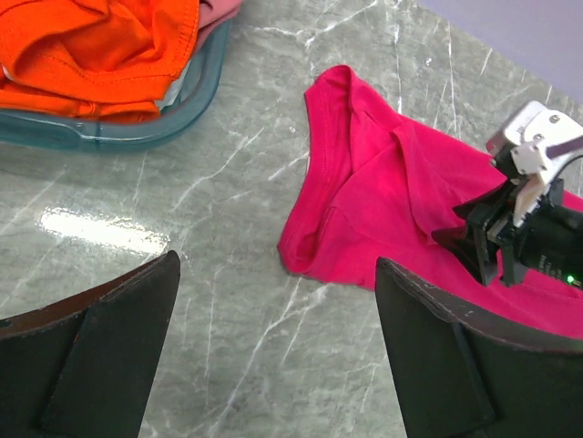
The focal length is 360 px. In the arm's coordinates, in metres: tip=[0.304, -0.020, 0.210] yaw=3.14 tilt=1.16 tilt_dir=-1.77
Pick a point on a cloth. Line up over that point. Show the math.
Cloth: pixel (387, 177)
Going straight down, the gripper lands at: (196, 285)
Error right in the picture ≈ 0.212 m
Error up in the picture ≈ 0.133 m
Picture right, in the arm's axes = (cos(yaw), sin(yaw)) = (cos(3.14), sin(3.14)) = (-1.000, 0.002)
Picture up, in the arm's axes = (-sin(yaw), cos(yaw)) = (-0.002, -1.000)
Move = error right · picture right + error up · picture up = 0.212 · (-1.000, 0.002) + 0.133 · (-0.002, -1.000) = (-0.212, -0.133) m
Goal = tip + move = (0.304, -0.020) + (-0.212, -0.133) = (0.092, -0.153) m
Distance to move = √((-0.212)² + (-0.133)²) = 0.250 m
Already lined up (within 0.02 m)? 0.250 ≥ 0.02, so no
